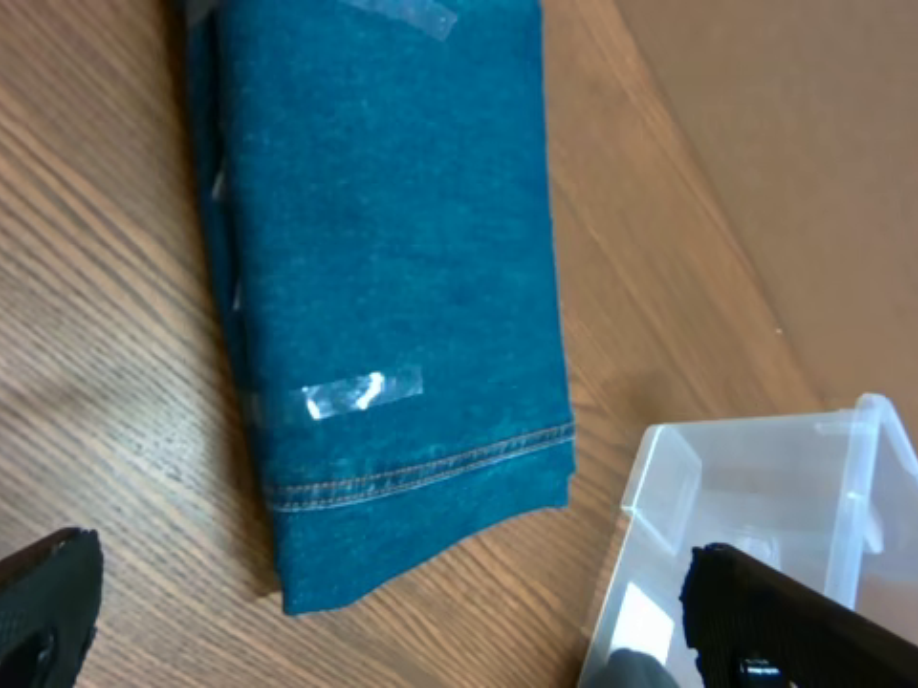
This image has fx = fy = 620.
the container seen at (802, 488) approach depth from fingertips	0.20 metres
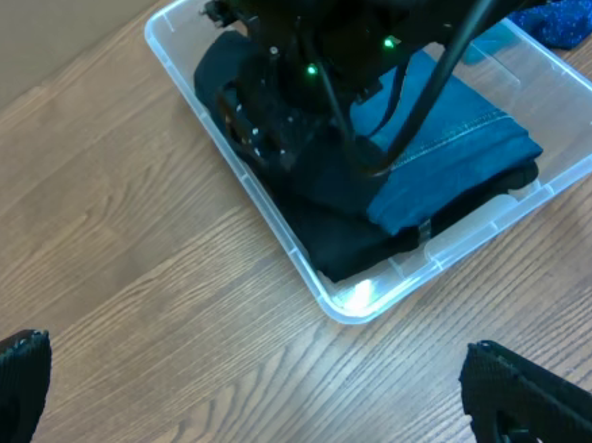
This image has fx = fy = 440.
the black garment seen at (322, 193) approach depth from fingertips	0.29 metres
